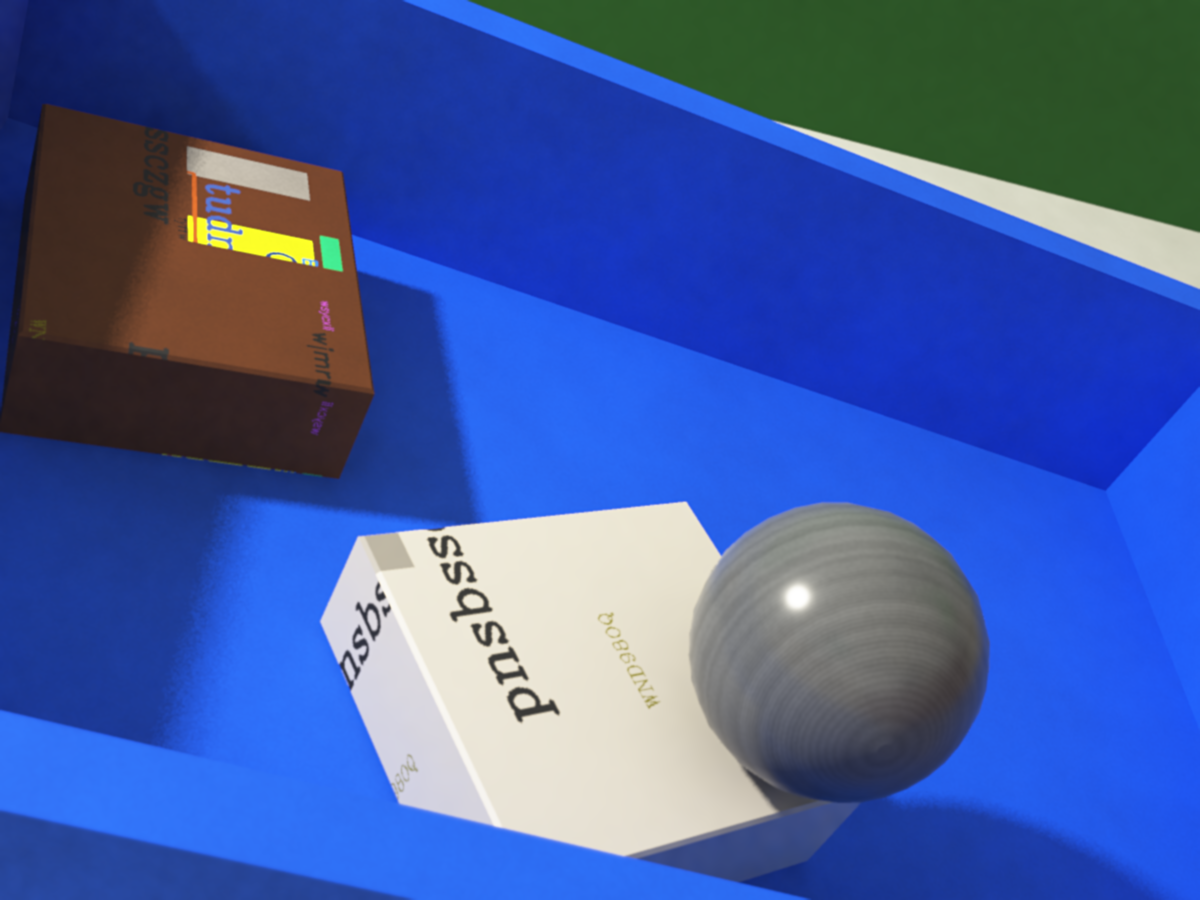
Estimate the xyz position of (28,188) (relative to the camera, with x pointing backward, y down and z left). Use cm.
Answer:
(-34.9, -6.3, 13.8)

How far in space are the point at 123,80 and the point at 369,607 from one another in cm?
17.5

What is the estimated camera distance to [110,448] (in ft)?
1.04

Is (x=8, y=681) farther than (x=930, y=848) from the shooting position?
No

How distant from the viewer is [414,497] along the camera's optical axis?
1.133ft

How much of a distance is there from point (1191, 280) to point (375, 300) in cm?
41.5

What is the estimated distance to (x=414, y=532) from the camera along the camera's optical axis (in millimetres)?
295

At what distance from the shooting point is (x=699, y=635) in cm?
27.0

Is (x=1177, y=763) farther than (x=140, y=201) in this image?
Yes

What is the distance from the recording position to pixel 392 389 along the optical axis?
1.214 ft

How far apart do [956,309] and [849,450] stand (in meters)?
0.05

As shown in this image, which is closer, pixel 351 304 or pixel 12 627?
pixel 12 627

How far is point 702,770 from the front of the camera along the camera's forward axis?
0.923 feet

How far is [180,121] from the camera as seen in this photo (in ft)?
1.27

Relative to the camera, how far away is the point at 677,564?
321 mm

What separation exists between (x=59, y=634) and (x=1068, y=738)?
9.90 inches

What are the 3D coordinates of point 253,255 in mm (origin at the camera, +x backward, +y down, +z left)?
(-338, -45, 81)
